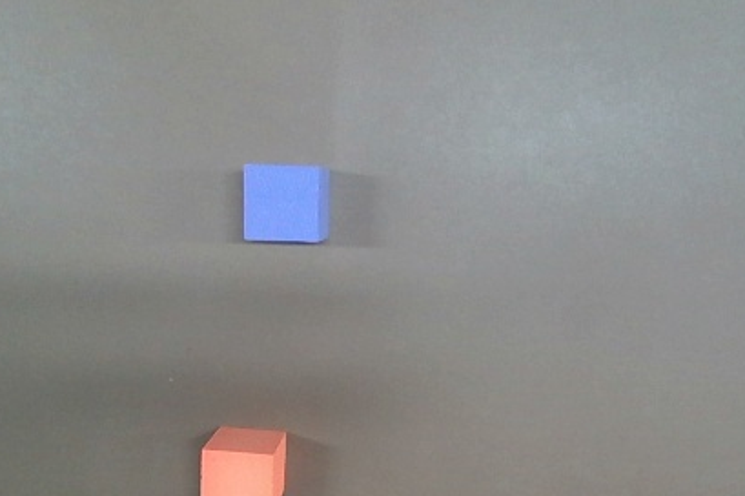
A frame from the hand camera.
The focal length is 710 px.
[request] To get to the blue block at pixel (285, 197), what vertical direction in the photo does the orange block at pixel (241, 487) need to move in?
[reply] up
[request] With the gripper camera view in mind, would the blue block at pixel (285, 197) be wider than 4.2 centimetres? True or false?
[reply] true
